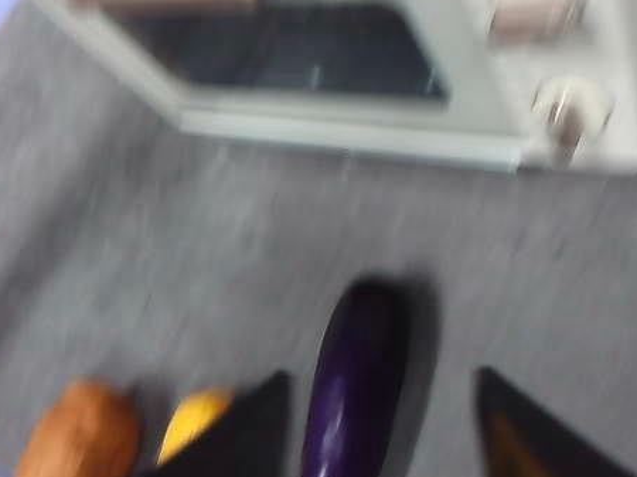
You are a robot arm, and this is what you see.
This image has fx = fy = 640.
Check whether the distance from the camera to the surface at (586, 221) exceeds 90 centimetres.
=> No.
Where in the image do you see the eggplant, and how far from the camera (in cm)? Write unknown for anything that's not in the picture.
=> (344, 445), 32 centimetres
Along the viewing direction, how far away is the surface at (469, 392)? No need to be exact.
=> 34 centimetres.
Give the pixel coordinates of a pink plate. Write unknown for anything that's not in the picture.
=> unknown
